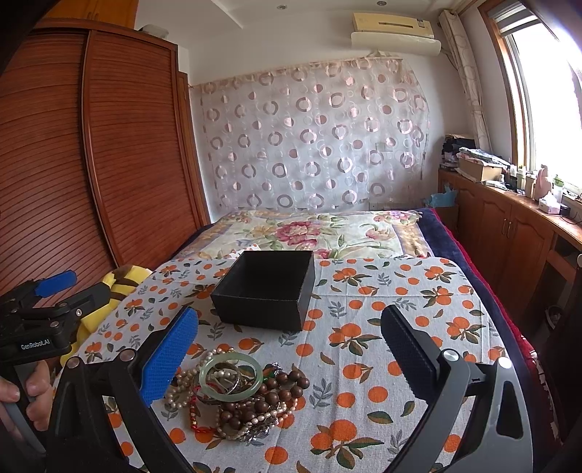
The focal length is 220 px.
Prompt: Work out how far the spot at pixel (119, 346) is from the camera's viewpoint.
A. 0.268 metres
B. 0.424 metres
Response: A. 0.268 metres

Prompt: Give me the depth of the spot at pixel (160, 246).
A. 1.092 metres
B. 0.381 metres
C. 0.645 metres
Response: A. 1.092 metres

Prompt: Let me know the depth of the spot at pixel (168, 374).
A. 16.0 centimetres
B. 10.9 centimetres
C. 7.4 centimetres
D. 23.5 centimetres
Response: C. 7.4 centimetres

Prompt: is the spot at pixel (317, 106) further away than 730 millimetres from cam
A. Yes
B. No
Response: A. Yes

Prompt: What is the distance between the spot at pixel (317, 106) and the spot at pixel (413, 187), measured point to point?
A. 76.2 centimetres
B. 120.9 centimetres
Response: B. 120.9 centimetres

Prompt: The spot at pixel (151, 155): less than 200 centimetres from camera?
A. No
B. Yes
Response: B. Yes

